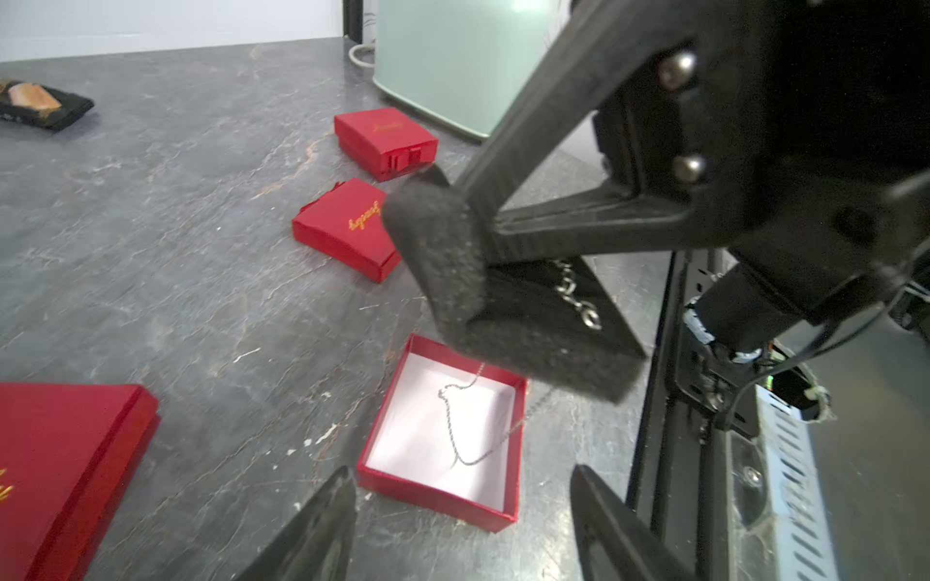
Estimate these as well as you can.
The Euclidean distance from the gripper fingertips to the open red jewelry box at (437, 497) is 3.5 in.
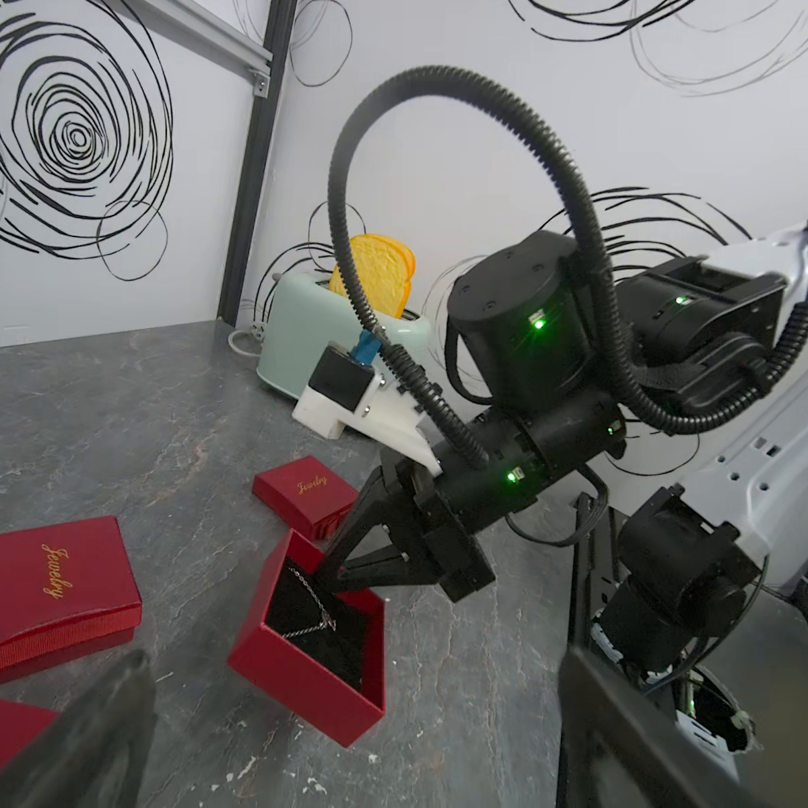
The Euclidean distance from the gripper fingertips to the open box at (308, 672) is 5.9 in.
